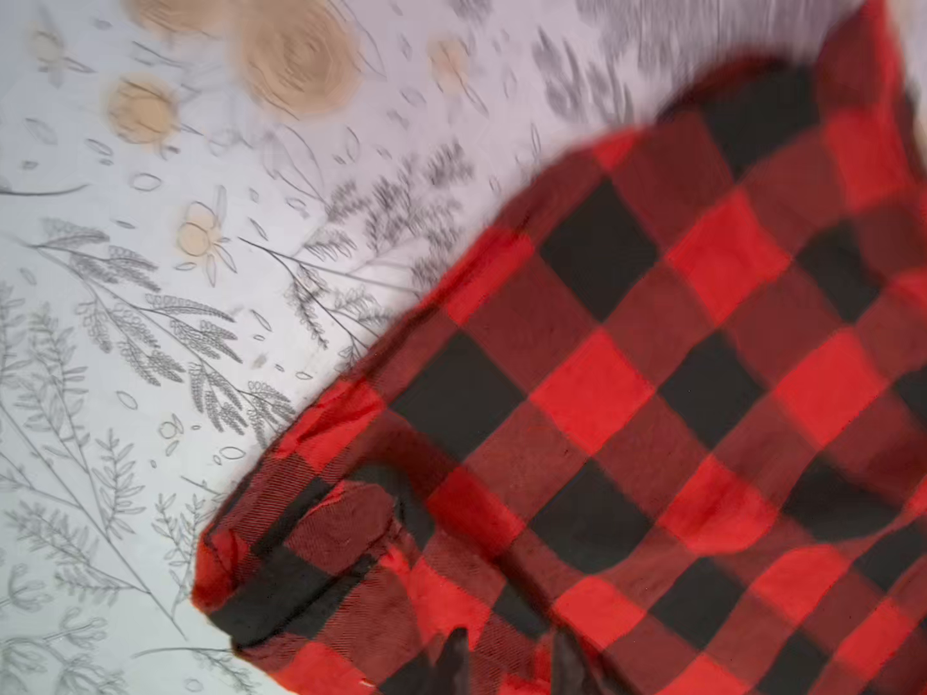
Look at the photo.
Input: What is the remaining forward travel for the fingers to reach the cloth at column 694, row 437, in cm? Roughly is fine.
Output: Approximately 10 centimetres
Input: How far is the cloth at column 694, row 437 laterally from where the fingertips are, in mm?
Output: Right: 82 millimetres
